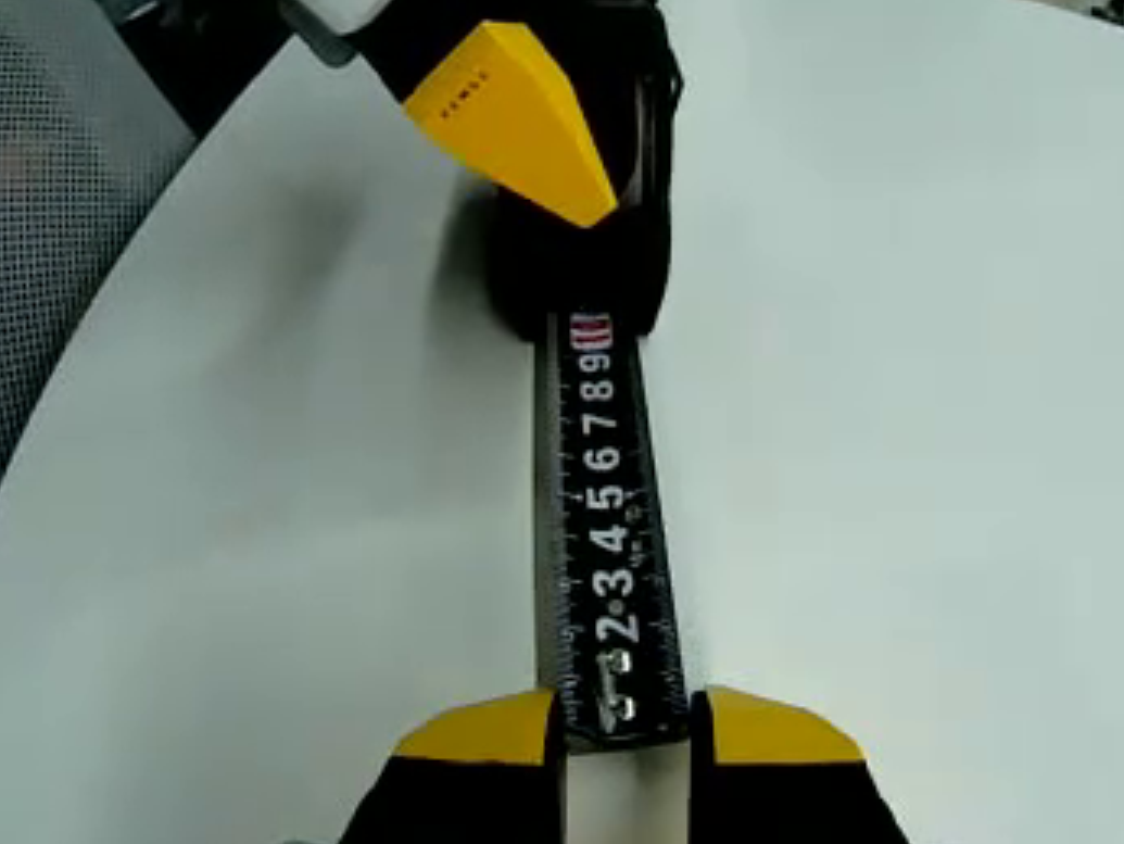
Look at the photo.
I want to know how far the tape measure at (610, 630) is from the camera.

119 mm

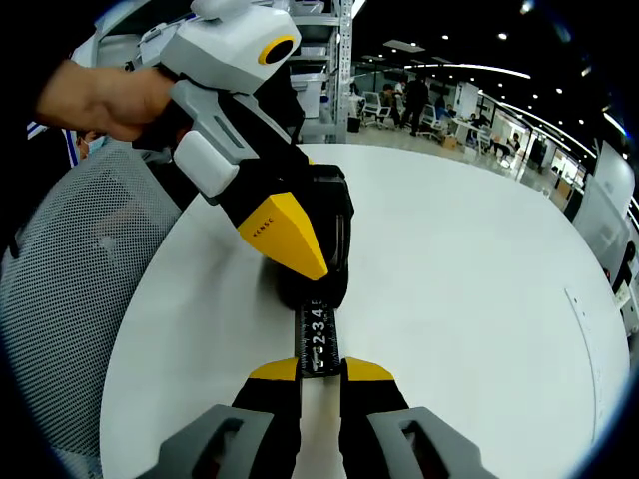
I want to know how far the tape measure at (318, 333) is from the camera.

123 mm

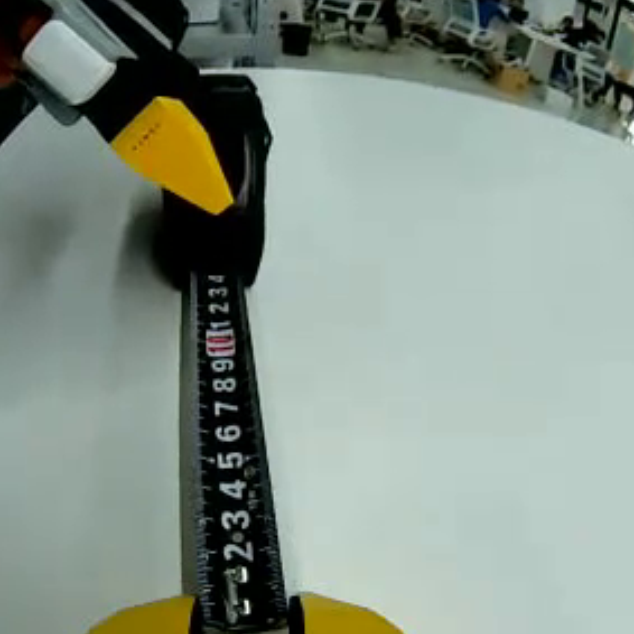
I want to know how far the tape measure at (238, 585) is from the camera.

113 mm

